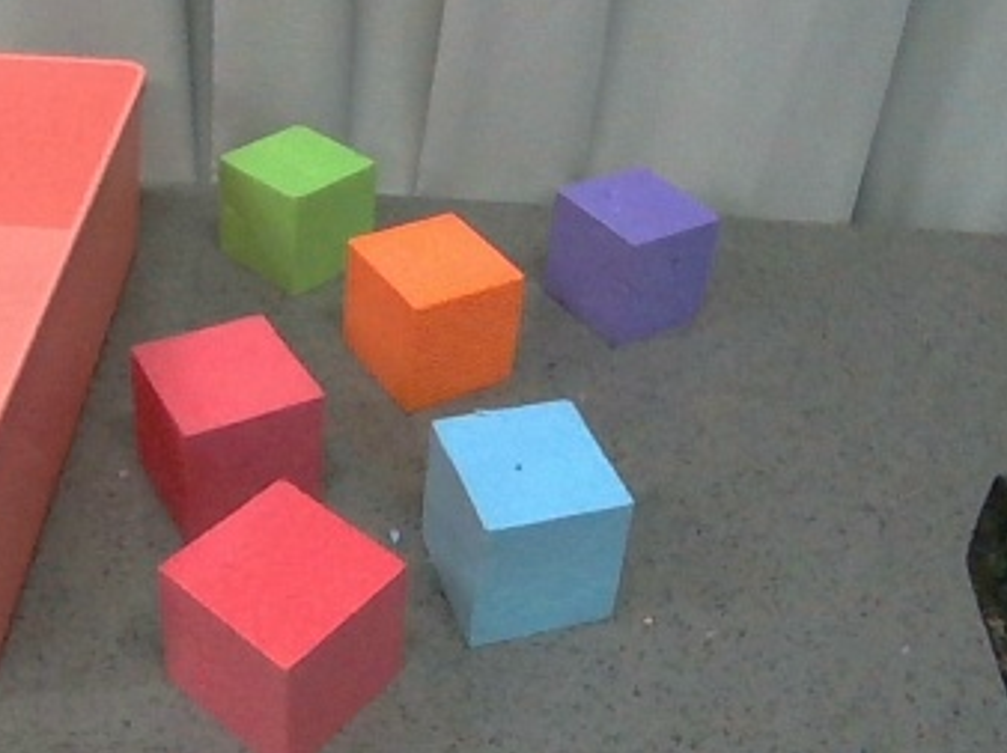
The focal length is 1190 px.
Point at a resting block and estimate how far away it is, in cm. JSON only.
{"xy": [433, 296], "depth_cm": 52.6}
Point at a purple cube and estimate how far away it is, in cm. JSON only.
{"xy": [633, 242], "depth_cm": 57.4}
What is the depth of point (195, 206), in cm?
70.9
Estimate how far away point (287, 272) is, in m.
0.623
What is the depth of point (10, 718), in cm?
40.3
